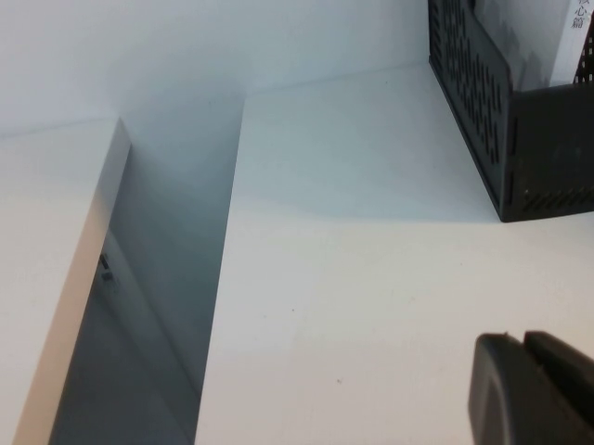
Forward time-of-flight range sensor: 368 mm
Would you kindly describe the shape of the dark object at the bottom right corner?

Rounded, with two lobes

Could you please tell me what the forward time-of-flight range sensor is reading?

368 mm

Report the depth difference of point (307,131) with respect to point (578,113). Report lengths in centimetres.

19.5

Report the depth value at the spot at pixel (520,139). Report lengths in centimetres.

33.5

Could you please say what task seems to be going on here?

It isn't clear what the task is, as the gripper isn't visibly handling anything.

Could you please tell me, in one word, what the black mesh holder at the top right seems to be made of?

Metal

I want to know how far point (50,152) is from the camera. Report lengths in centimetres.

56.6

